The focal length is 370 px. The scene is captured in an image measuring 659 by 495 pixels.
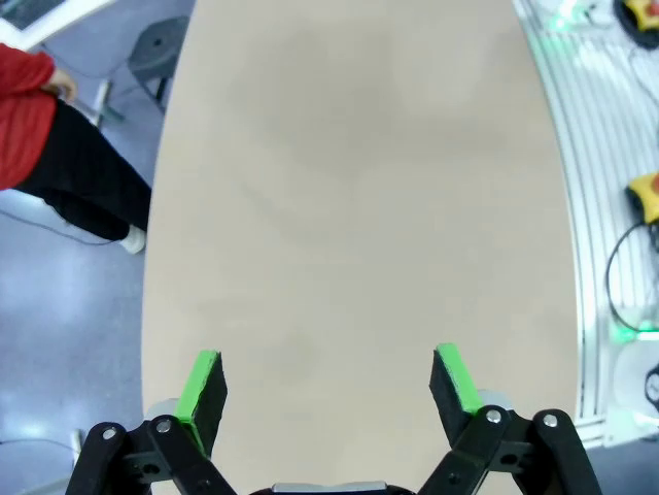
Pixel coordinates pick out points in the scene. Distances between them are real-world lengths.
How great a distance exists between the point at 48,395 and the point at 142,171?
1.338 m

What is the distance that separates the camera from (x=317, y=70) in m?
0.520

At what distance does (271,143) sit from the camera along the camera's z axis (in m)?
0.510

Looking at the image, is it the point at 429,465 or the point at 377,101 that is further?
the point at 377,101

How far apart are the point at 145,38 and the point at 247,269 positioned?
4.476ft

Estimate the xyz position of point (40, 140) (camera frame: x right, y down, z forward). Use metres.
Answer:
(-0.754, -0.297, 0.739)

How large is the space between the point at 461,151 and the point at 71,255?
1.920 metres

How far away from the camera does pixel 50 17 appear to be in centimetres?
77.4

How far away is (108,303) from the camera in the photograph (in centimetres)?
153.9

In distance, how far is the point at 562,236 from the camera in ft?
1.360

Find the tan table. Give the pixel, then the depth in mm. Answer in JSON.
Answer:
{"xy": [360, 155], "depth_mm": 482}

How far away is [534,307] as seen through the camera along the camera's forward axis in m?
0.407

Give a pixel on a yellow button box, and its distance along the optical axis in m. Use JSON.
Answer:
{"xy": [648, 192], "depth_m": 0.466}

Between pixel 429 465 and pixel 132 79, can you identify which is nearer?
pixel 429 465

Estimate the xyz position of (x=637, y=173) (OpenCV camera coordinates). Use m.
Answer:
(0.597, -0.155, 0.530)

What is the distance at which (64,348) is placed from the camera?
61.23 inches

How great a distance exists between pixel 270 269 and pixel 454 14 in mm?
497

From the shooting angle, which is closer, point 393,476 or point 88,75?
point 393,476

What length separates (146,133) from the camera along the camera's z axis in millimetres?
1665
